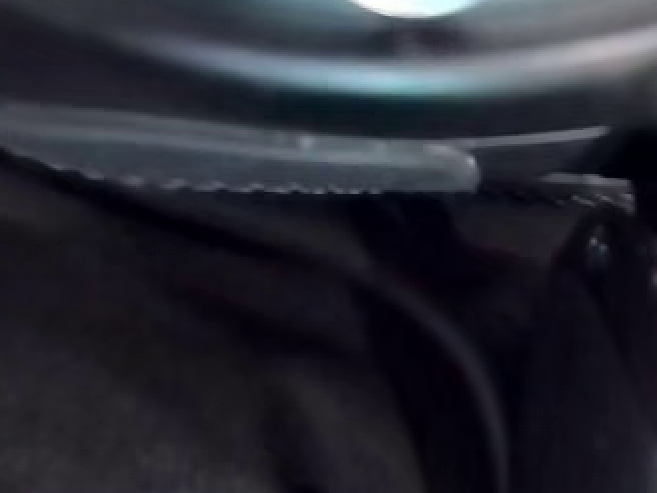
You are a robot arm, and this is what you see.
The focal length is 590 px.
**How much distance separates the camera from point <60, 236> (centimetres)?**
8

**Find the depth of point <644, 316>. I need it in centimetres.**
4

**How far from the camera would you say point <172, 88> is (centimetres)?**
6

**What's the depth of point <634, 424> in this frame (centimetres)?**
4

